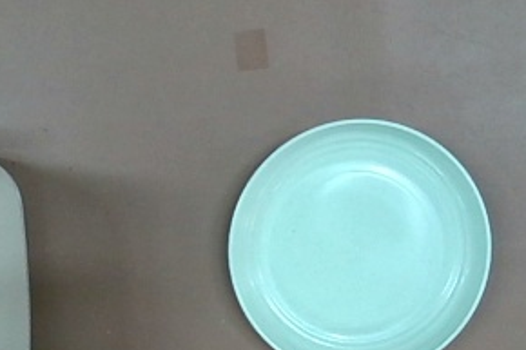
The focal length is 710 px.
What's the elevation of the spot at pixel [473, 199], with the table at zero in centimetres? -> 1.9 cm
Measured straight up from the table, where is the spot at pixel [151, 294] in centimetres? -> 0.0 cm
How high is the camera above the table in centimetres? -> 55.5 cm
